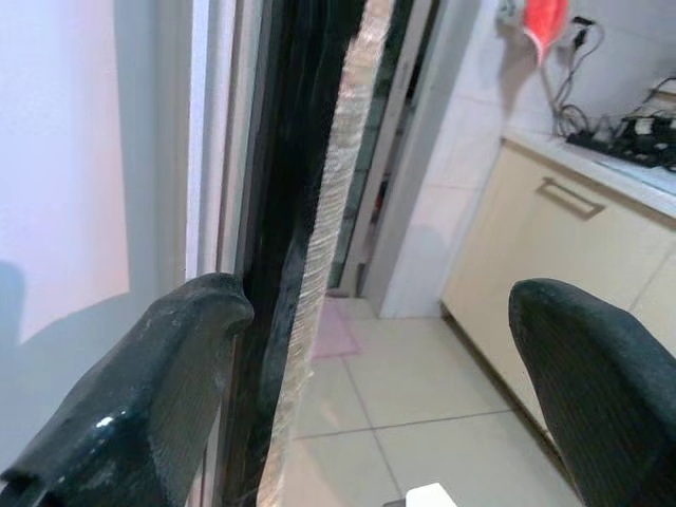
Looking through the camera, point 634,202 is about 36.5 in away.
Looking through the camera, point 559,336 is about 3.2 in away.
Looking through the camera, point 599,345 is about 2.8 in away.
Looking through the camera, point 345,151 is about 3.6 in away.
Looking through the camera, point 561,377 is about 3.1 in away.
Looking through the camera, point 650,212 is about 36.0 in away.
